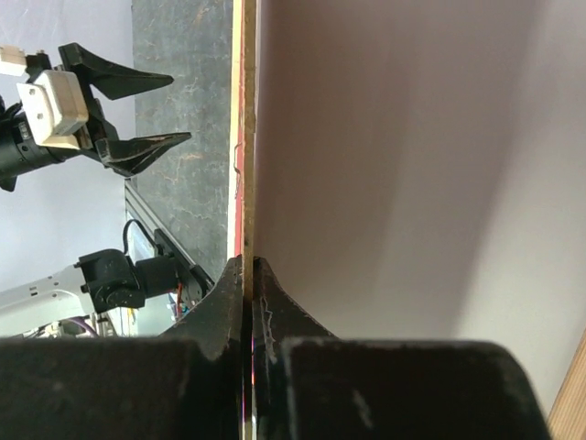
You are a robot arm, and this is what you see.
More than 9.2 cm between the camera and point (496, 71)? Yes
More than 120 cm between the camera and point (201, 218)? No
More than 200 cm between the camera and point (87, 195)? No
More than 40 cm between the camera and point (419, 124)? No
More than 100 cm between the camera and point (60, 217)? No
More than 50 cm between the camera and point (502, 138)? No
Tell me the distance between the camera and point (559, 291). It's about 21.1 cm away.
So how far is point (201, 218) from point (419, 124)? Straight line: 35.1 cm.
